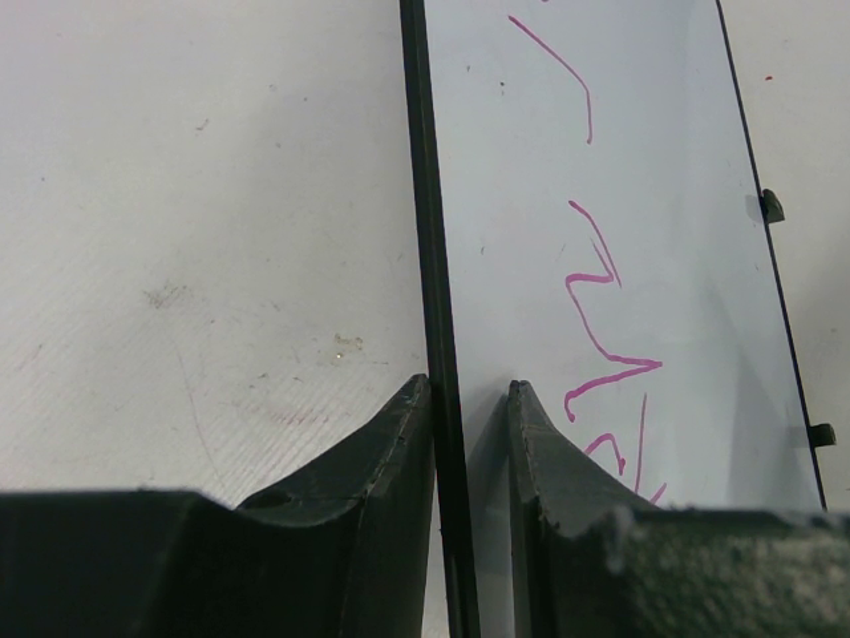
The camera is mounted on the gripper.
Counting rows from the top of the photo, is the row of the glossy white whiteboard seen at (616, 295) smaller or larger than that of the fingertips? Smaller.
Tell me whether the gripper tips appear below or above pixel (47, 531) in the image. Above.
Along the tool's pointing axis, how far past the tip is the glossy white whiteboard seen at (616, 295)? About 56 millimeters.
